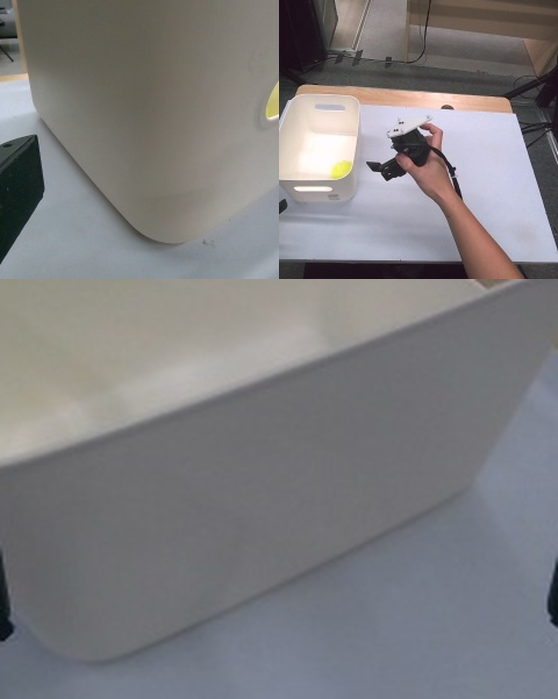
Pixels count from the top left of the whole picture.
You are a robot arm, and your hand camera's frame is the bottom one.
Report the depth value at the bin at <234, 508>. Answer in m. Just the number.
0.191
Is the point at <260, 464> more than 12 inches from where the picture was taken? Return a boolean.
false
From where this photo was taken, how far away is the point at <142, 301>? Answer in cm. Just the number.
31.4
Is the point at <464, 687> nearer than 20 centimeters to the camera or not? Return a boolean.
false
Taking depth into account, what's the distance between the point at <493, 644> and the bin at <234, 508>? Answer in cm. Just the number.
14.8
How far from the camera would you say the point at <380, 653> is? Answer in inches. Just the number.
10.1
